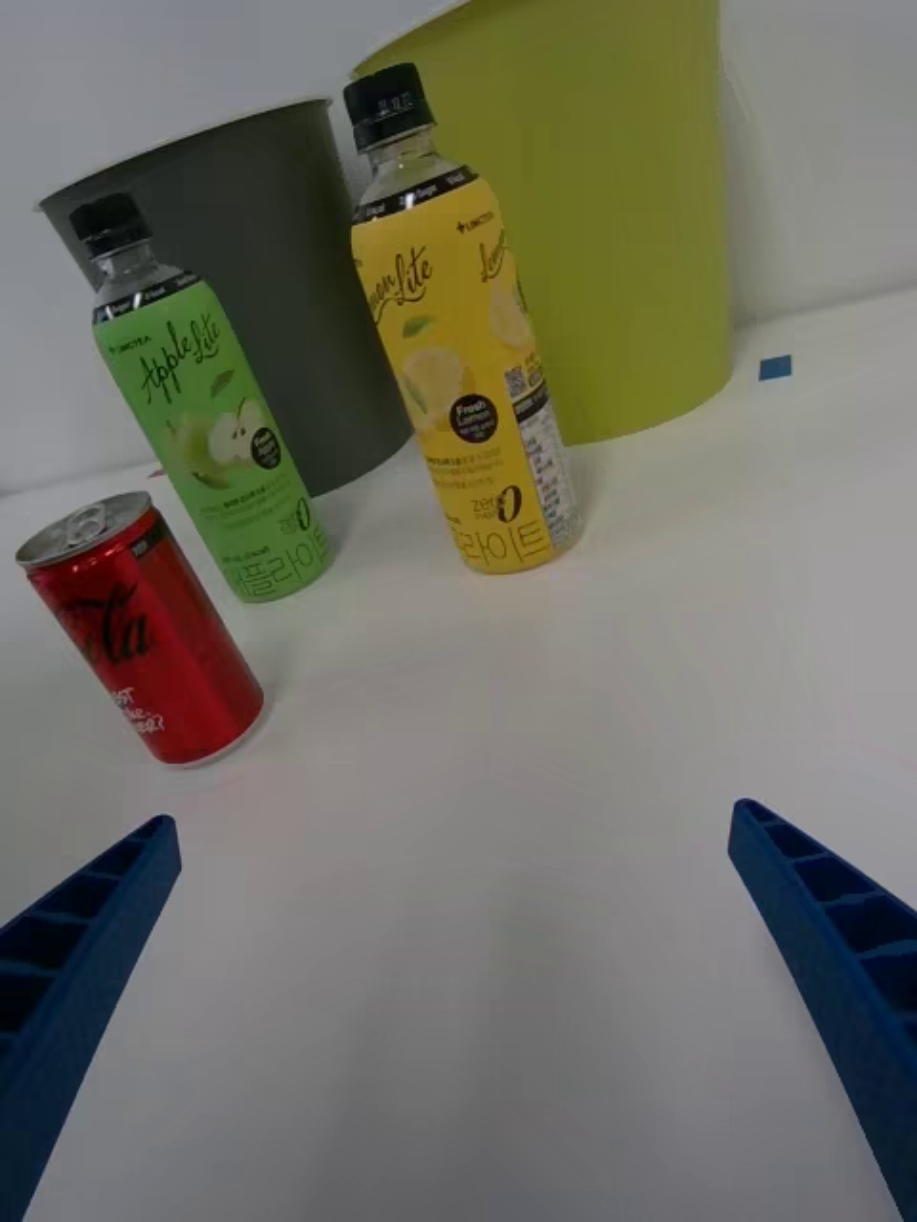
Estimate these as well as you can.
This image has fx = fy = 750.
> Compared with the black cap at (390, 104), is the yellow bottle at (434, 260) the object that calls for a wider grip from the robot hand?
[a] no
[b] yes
[b] yes
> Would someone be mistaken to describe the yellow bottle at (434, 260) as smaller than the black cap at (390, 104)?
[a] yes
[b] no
[a] yes
